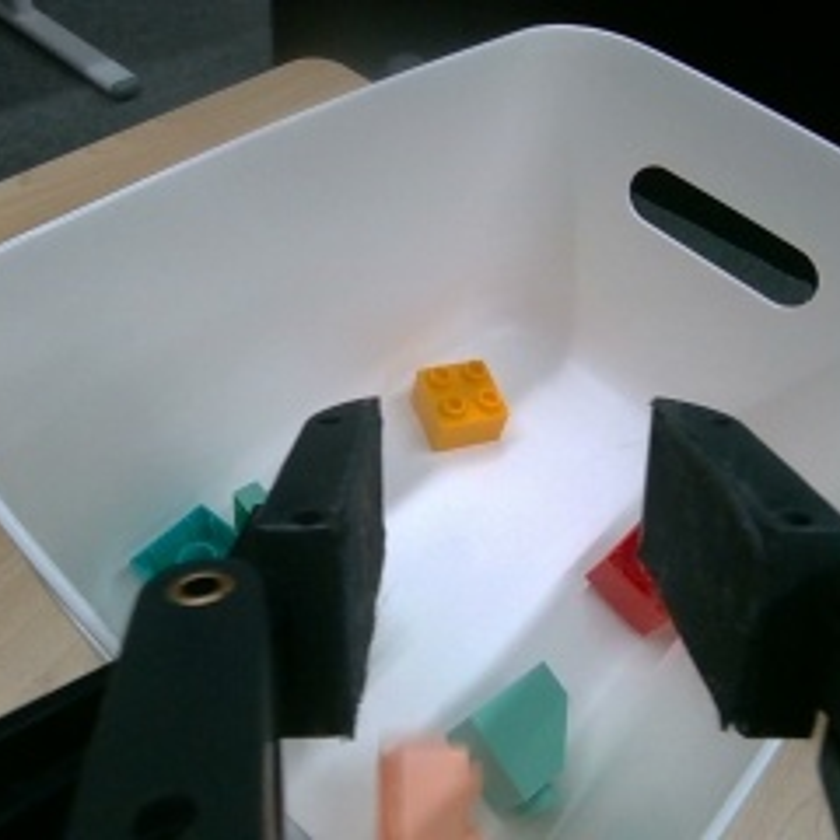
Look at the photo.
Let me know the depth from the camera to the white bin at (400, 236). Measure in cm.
roughly 28.5 centimeters
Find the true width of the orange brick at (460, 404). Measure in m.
roughly 0.036 meters
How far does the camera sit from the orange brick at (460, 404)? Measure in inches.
roughly 12.6 inches
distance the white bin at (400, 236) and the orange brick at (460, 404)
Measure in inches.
roughly 2.9 inches
